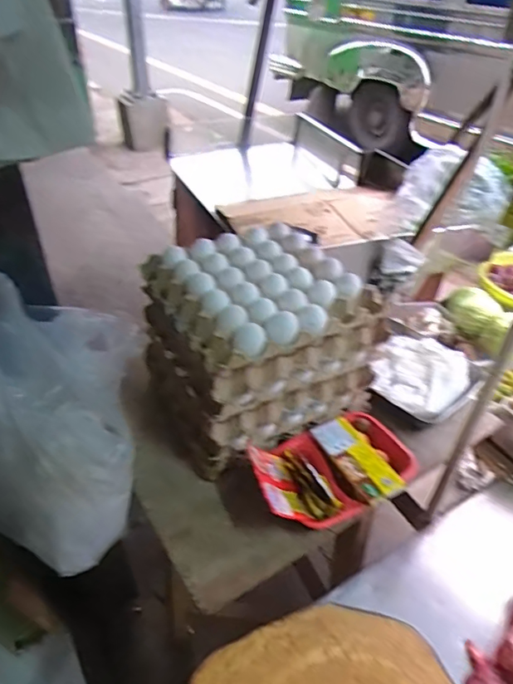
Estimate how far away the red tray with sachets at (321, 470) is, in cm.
74.0
